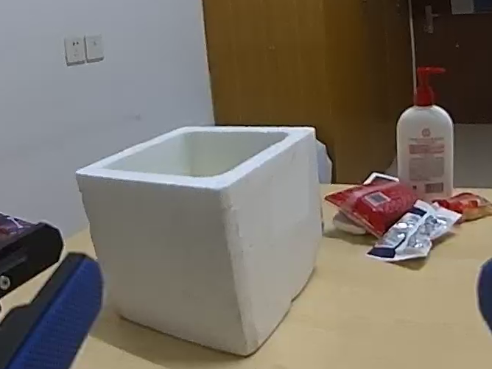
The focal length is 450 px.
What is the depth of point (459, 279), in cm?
43.7
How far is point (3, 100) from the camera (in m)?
1.120
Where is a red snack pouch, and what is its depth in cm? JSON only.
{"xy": [375, 205], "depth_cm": 54.6}
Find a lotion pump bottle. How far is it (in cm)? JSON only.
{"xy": [425, 126], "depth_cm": 60.5}
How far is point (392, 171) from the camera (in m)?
3.058
